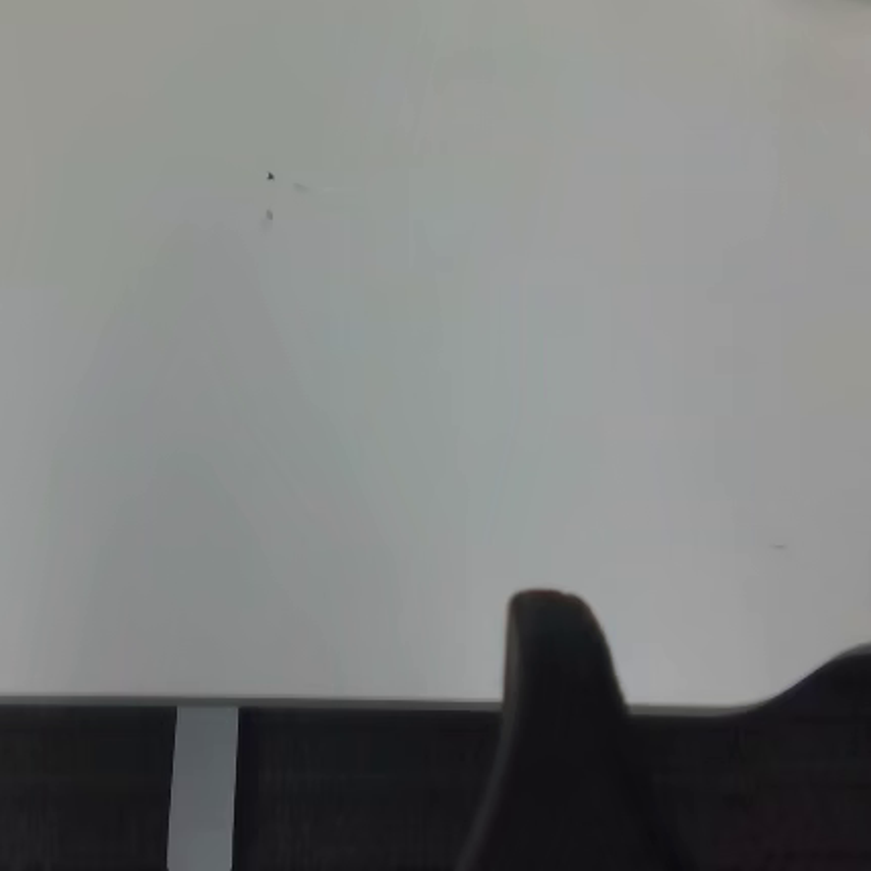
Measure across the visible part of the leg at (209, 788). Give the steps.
Physical span ≈ 6.1 cm
Edge pixels: (171, 787), (234, 789)
Span in pixels = √((234 − 171)² + (789 − 787)²) = 63 px
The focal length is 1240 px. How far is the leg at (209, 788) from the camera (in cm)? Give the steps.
Depth = focal length × physical span / span in pixels = 1240 × 6.1 / 63 = 120.1 cm
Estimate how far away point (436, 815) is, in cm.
120.9
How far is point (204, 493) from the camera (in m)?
0.503
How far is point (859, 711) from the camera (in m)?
1.243
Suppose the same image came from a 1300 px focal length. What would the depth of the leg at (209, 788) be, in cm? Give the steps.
Depth = focal length × physical span / span in pixels = 1300 × 6.1 / 63 = 125.9 cm
